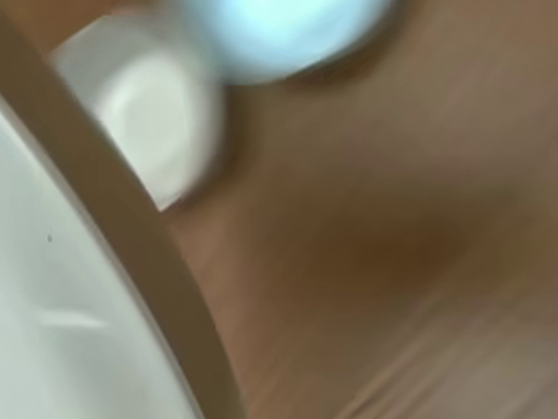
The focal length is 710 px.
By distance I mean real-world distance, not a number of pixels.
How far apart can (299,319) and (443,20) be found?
182 millimetres

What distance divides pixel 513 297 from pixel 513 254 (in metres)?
0.023

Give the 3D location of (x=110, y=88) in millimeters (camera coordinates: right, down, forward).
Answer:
(-111, -78, 465)

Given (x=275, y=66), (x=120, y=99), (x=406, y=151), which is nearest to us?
(x=406, y=151)

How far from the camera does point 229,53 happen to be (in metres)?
0.432

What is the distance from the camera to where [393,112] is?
39.5cm

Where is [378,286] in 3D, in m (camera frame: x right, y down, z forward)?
(0.055, 0.044, 0.397)

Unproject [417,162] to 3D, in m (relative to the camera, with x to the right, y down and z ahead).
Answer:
(0.074, -0.025, 0.389)

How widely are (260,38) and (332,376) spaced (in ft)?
0.662

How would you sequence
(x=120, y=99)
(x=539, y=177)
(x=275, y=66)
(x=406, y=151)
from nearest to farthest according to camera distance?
(x=539, y=177) → (x=406, y=151) → (x=275, y=66) → (x=120, y=99)

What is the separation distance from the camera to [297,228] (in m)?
0.416

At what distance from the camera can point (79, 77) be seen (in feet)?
1.561

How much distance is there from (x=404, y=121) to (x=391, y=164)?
0.080 ft

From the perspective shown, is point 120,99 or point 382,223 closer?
point 382,223

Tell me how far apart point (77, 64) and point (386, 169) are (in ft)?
0.733

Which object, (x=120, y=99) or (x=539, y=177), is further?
(x=120, y=99)

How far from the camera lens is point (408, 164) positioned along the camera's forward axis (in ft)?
1.283

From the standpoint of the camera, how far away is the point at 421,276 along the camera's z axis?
15.25 inches

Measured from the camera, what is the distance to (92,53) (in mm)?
471

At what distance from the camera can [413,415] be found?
1.273ft

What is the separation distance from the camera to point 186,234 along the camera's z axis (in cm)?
44.4
